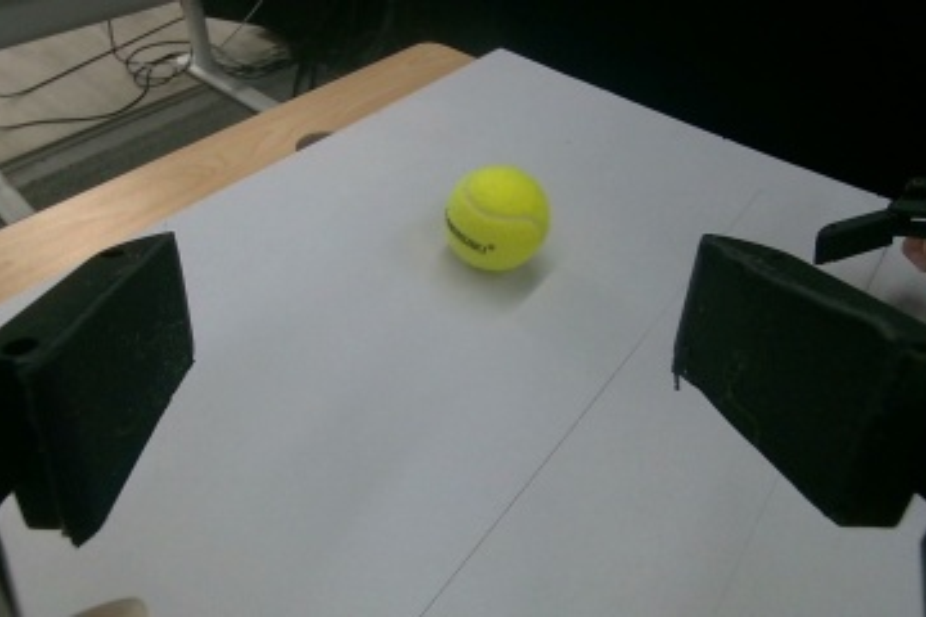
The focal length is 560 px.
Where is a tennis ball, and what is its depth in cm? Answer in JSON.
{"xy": [500, 206], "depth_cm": 33.0}
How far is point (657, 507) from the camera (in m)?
0.268
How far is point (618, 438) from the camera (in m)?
0.293
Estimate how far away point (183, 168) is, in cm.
47.6
